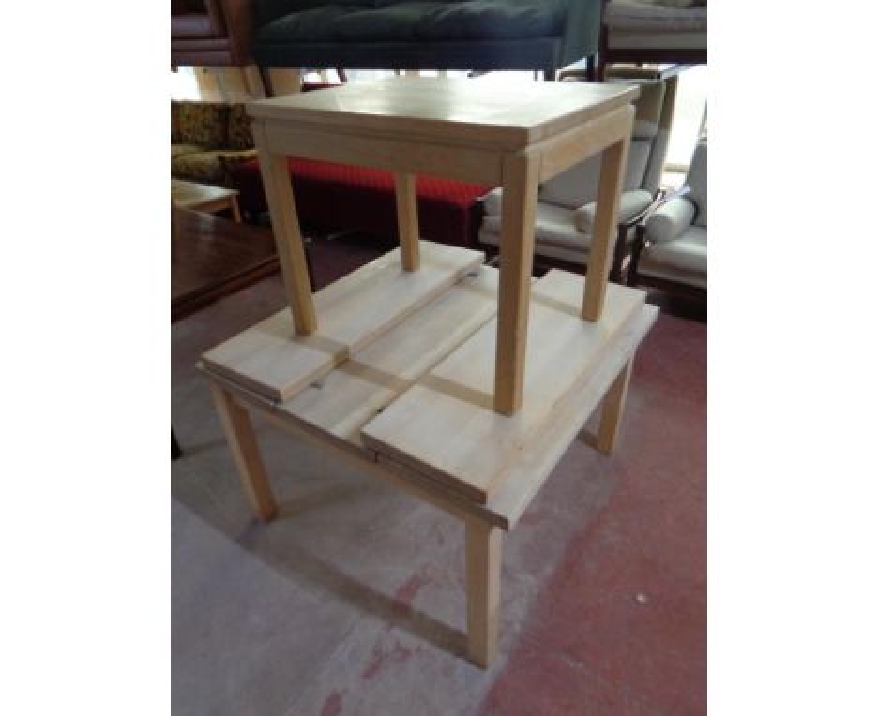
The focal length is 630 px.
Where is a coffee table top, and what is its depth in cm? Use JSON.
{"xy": [447, 107], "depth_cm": 102.6}
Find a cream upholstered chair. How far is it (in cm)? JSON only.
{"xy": [584, 186], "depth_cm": 276.1}
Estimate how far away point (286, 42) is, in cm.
324.0
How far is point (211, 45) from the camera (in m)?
3.46
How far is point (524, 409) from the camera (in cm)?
116.5
